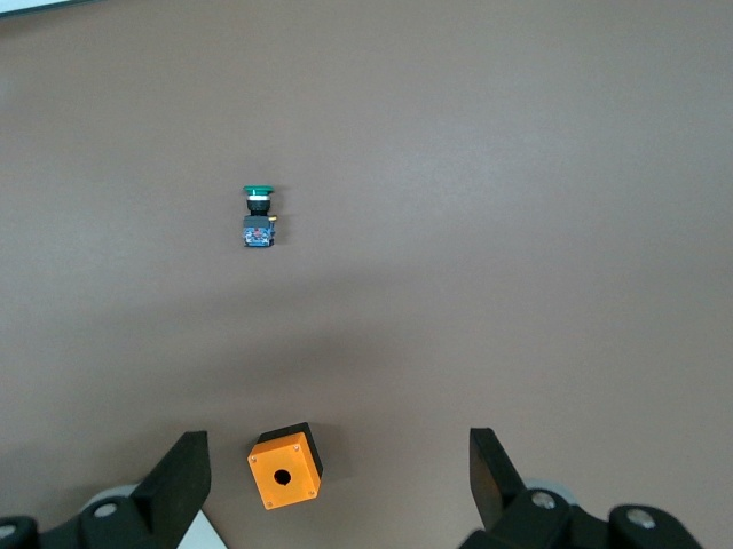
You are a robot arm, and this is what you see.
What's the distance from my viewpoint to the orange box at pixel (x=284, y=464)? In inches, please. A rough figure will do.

23 in

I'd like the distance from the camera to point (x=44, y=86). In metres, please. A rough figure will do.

0.58 m

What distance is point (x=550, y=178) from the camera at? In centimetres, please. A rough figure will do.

58 cm

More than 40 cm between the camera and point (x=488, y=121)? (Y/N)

Y

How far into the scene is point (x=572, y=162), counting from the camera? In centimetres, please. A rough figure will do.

57 cm

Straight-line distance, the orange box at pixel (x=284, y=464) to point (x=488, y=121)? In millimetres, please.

517 mm

